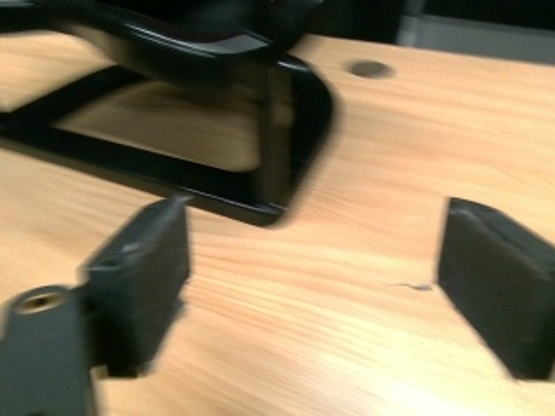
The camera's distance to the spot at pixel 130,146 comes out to 27.3 centimeters.
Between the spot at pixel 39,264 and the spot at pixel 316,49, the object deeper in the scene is the spot at pixel 316,49.
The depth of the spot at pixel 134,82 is 38.5 centimeters.
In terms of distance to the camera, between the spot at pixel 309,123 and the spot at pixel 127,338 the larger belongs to the spot at pixel 309,123.
